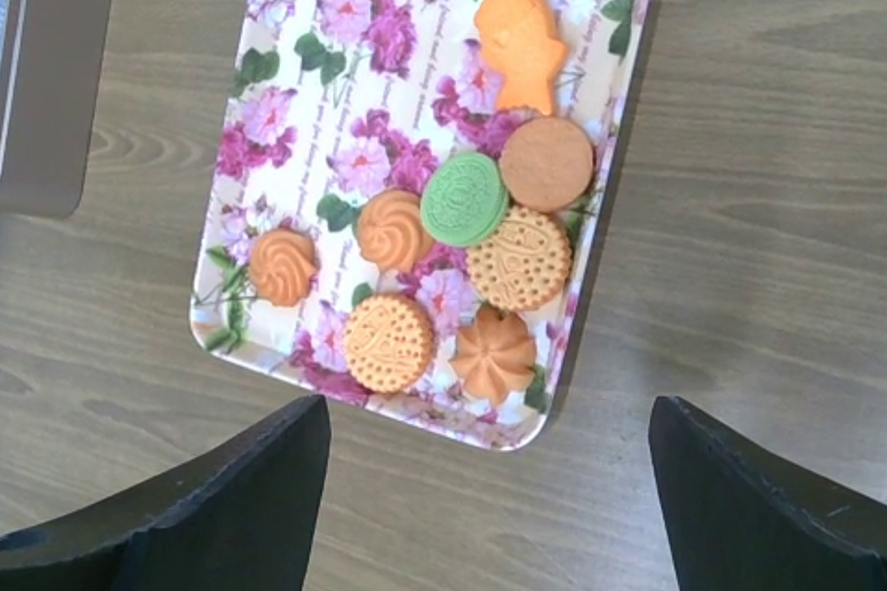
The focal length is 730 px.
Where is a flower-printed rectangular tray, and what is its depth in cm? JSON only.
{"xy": [365, 86], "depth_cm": 36.6}
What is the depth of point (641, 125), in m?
0.315
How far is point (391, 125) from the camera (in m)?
0.359
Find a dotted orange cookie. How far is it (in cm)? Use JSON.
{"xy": [284, 271], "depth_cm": 37.1}
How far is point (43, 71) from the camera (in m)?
0.418
